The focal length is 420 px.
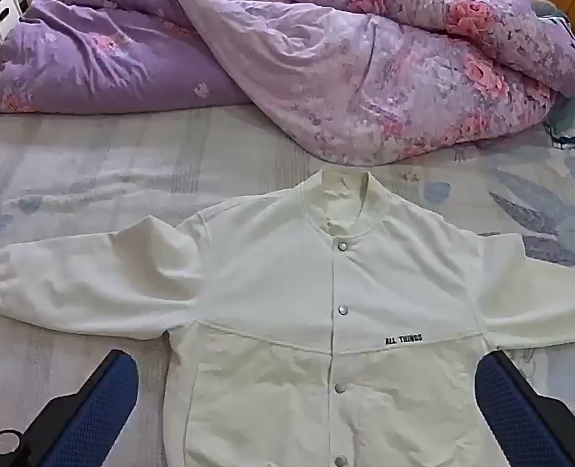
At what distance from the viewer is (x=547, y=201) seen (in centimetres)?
84.1

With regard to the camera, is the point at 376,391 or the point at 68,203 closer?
the point at 376,391

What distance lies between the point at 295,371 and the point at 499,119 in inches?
27.75

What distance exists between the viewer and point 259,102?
0.899 metres

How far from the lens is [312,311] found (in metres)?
0.665

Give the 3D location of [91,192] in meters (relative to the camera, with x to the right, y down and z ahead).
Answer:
(-0.397, -0.082, 0.785)

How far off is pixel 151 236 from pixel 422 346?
1.592 feet

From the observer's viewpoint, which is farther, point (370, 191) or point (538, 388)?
point (370, 191)

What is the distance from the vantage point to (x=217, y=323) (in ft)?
2.076

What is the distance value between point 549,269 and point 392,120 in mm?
450

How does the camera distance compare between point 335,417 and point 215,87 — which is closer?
point 335,417

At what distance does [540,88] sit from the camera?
87.0 cm

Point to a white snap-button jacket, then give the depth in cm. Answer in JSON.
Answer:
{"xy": [321, 344], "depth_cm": 63.2}

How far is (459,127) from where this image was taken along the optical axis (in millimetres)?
841

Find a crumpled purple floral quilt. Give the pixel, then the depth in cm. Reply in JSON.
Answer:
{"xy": [278, 55], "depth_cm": 87.5}

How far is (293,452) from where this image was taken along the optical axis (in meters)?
0.532

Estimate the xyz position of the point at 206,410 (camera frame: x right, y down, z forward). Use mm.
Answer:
(-118, 253, 560)

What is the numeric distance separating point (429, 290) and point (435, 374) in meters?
0.152

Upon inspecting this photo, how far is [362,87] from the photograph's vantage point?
87.4 centimetres
